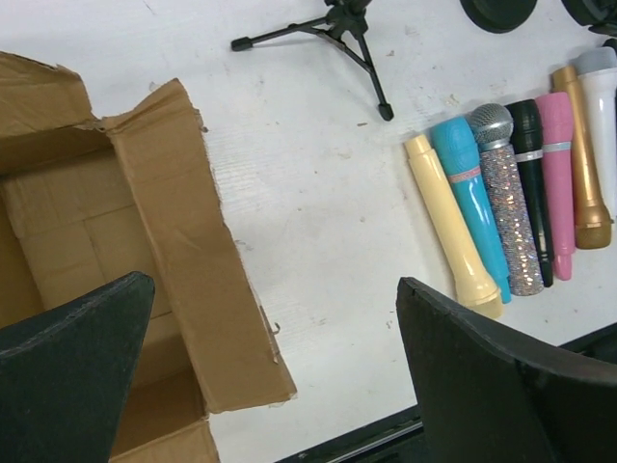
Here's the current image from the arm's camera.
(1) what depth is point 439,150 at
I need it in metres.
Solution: 0.492 m
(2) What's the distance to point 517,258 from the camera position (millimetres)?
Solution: 516 mm
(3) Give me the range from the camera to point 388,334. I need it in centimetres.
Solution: 50.5 cm
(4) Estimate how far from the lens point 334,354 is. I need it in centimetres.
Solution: 48.6 cm
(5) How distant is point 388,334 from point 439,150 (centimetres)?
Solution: 22.4 cm
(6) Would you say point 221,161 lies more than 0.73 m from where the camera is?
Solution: no
